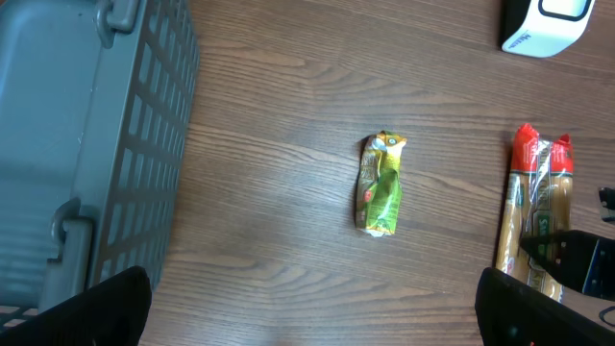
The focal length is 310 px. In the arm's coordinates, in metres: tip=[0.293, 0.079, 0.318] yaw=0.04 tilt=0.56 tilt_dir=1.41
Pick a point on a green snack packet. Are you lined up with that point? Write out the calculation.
Green snack packet: pixel (379, 188)
Spot straight below the gripper: (277, 221)
Offset right in the picture ≈ 0.126 m
Offset up in the picture ≈ 0.044 m
Picture right, in the arm's axes = (cos(yaw), sin(yaw)) = (cos(0.04), sin(0.04)) = (0.999, 0.040)
Picture up, in the arm's axes = (-sin(yaw), cos(yaw)) = (-0.040, 0.999)
Move = offset right × picture right + offset up × picture up = 0.126 × (0.999, 0.040) + 0.044 × (-0.040, 0.999) = (0.124, 0.049) m
New position = tip + move = (0.293, 0.079) + (0.124, 0.049) = (0.417, 0.128) m
Length of the move = √(0.124² + 0.049²) = 0.133 m
Lined up (within 0.02 m)? 0.133 ≥ 0.02, so no
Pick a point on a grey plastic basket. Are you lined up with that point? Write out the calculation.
Grey plastic basket: pixel (111, 143)
Spot straight below the gripper: (277, 221)
Offset right in the picture ≈ -0.102 m
Offset up in the picture ≈ 0.057 m
Picture right, in the arm's axes = (cos(yaw), sin(yaw)) = (cos(0.04), sin(0.04)) = (0.999, 0.040)
Picture up, in the arm's axes = (-sin(yaw), cos(yaw)) = (-0.040, 0.999)
Move = offset right × picture right + offset up × picture up = -0.102 × (0.999, 0.040) + 0.057 × (-0.040, 0.999) = (-0.104, 0.053) m
New position = tip + move = (0.293, 0.079) + (-0.104, 0.053) = (0.189, 0.132) m
Length of the move = √((-0.104)² + 0.053²) = 0.117 m
Lined up (within 0.02 m)? 0.117 ≥ 0.02, so no
